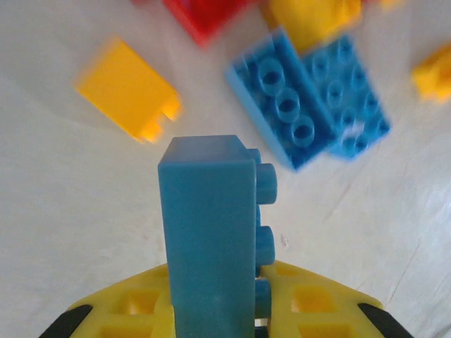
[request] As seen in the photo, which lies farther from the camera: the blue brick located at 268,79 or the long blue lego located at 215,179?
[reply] The blue brick.
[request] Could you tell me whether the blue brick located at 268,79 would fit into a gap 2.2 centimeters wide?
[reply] Nope.
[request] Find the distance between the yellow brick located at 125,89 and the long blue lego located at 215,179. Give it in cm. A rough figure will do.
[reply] About 9 centimeters.
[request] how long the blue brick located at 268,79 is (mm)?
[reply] About 62 millimeters.
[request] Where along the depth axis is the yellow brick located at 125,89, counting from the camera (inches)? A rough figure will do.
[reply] About 5 inches.
